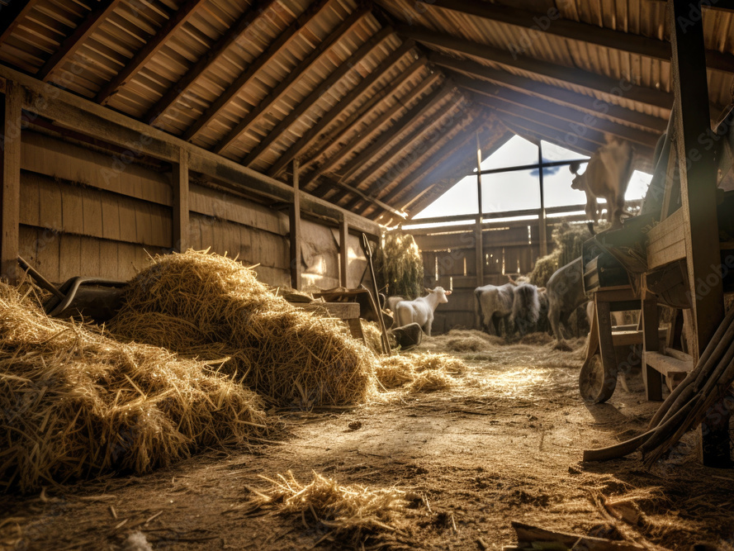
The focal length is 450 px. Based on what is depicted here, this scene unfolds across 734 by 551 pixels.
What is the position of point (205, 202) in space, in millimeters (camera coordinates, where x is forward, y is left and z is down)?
(6864, 2494, -1121)

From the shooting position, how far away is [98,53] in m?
4.54

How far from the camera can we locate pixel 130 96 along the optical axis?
17.0 ft

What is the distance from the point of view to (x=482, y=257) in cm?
1299

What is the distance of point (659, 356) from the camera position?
2935mm

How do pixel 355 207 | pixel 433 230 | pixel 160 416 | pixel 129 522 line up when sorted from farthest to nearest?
pixel 433 230 > pixel 355 207 > pixel 160 416 > pixel 129 522

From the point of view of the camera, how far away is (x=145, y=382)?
2.56 metres

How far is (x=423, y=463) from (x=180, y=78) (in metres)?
5.30

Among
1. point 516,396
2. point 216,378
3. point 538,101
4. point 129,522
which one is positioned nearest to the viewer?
point 129,522

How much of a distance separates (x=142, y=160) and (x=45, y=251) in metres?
1.76

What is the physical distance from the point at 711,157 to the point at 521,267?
36.3ft

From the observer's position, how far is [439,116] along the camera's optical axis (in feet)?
33.7

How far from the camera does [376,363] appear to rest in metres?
4.97

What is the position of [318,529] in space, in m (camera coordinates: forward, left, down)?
(1.52, 0.17, 0.86)

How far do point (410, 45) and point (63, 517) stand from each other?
7.70m

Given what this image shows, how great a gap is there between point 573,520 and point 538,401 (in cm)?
249

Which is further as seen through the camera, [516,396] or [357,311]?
[357,311]

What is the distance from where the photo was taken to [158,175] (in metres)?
6.05

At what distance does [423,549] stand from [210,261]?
3.32 metres

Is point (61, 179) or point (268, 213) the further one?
point (268, 213)

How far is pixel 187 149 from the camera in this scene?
19.9 ft

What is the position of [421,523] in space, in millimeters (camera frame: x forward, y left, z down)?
(1520, -186, 844)

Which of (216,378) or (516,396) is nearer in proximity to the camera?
(216,378)
